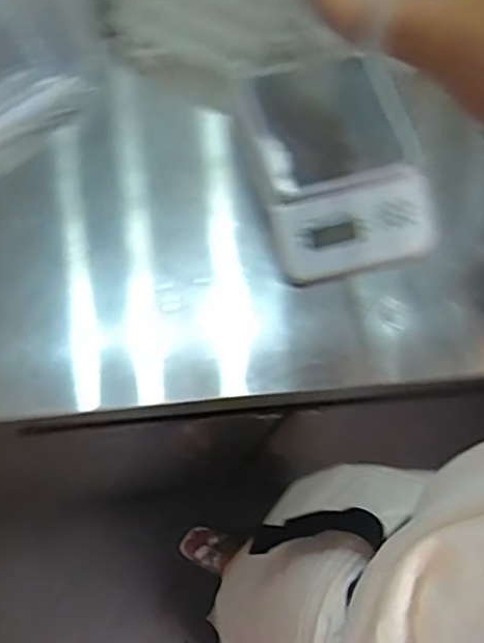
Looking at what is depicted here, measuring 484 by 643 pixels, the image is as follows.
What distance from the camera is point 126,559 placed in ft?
4.35

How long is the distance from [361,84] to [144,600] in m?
1.08

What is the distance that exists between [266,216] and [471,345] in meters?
0.25

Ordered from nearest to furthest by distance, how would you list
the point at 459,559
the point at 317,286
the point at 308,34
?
the point at 459,559 → the point at 317,286 → the point at 308,34

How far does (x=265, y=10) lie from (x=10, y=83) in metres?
0.28

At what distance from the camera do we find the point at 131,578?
1316 mm

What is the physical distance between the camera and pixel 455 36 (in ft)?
1.49

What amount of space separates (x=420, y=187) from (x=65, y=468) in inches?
36.73

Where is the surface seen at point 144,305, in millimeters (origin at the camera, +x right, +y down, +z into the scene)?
(-319, -39, 2026)

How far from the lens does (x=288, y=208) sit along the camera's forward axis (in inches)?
26.31

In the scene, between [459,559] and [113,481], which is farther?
[113,481]

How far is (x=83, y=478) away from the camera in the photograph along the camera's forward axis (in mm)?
1323

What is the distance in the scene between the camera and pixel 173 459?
1.34 m

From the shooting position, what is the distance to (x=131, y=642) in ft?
4.18

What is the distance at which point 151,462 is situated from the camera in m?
1.34

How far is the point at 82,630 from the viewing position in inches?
49.86

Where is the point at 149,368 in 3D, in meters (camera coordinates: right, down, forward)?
(-0.325, 0.170, 2.137)

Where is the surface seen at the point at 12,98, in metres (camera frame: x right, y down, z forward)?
(-0.249, -0.235, 0.694)

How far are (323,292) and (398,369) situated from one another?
4.29 inches

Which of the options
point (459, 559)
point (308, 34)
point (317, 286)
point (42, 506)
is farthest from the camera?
point (42, 506)

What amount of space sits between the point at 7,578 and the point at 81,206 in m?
1.00

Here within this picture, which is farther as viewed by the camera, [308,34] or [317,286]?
[308,34]
